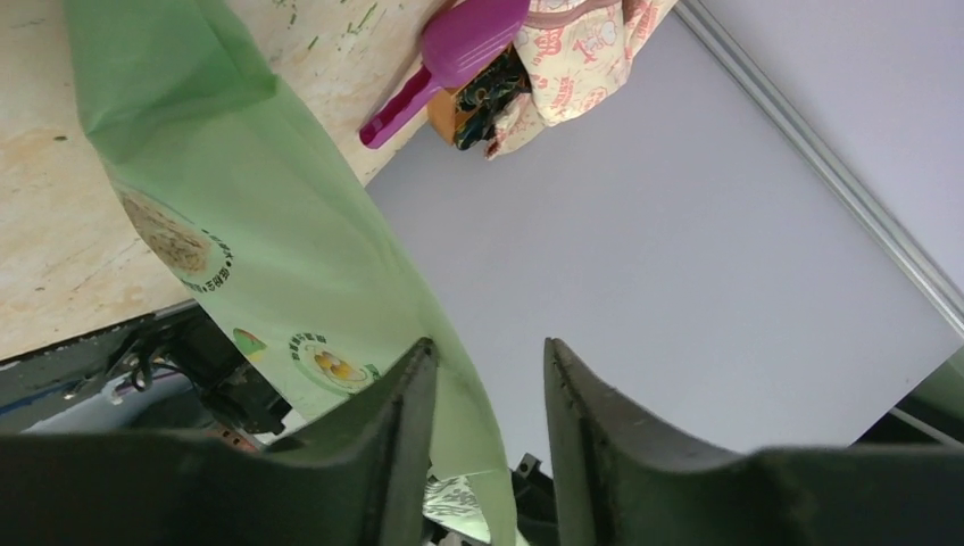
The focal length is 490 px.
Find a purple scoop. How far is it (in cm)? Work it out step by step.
Location: (470, 33)
Opposite edges: (420, 43), (458, 86)
Size in the image = √((458 - 420)² + (86 - 43)²) = 57 px
Real size ≈ 5.1 cm
Distance from the camera = focal length × real size / size in the image = 490 × 5.1 / 57 = 43.8 cm
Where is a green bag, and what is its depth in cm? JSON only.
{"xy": [252, 211], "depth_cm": 15.9}
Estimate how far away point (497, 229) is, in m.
0.848
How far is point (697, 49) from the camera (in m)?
0.797
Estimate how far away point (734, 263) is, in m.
0.848
